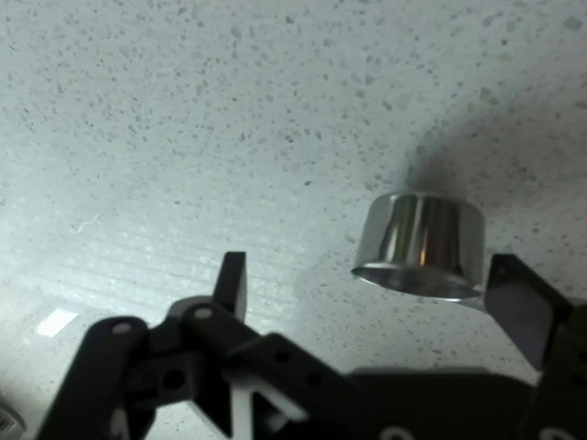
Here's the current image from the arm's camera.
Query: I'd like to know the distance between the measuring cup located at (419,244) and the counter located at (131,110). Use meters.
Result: About 0.163 m.
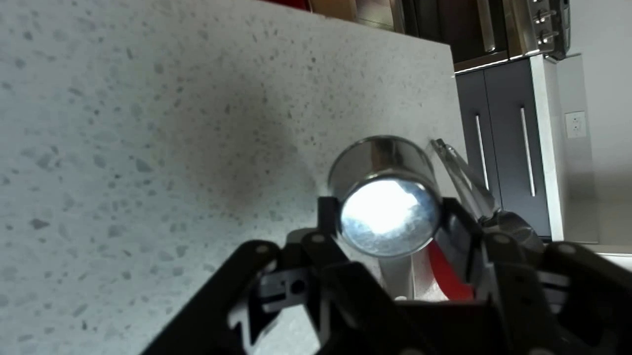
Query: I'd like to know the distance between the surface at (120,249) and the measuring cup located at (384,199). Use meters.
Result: About 0.098 m.
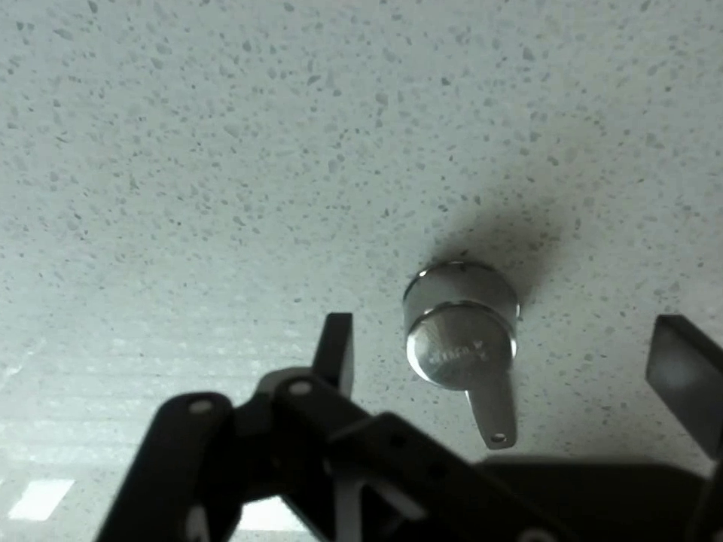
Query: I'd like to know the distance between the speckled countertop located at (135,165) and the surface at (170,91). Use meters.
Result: About 0.038 m.
